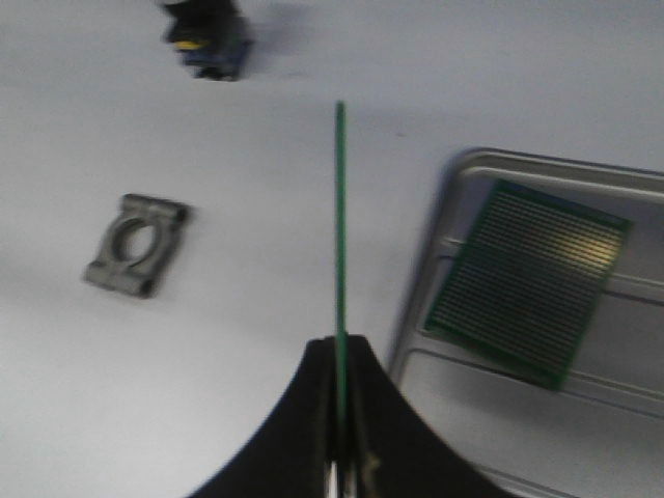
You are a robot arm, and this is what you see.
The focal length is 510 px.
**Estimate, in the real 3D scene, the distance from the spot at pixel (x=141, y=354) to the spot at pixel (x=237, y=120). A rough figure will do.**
Approximately 141 millimetres.

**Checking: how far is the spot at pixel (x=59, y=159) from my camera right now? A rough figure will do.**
Approximately 327 millimetres.

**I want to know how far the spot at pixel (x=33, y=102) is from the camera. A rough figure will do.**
Approximately 353 millimetres.

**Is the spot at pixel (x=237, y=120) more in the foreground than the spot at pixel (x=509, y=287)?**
No.

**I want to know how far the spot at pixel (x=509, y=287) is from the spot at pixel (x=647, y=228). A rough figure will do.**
Approximately 63 millimetres.

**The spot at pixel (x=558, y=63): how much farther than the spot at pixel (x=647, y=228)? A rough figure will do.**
Approximately 43 millimetres.

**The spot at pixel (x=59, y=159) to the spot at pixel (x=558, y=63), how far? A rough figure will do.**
Approximately 298 millimetres.

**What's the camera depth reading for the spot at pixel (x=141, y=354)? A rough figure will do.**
Approximately 261 millimetres.

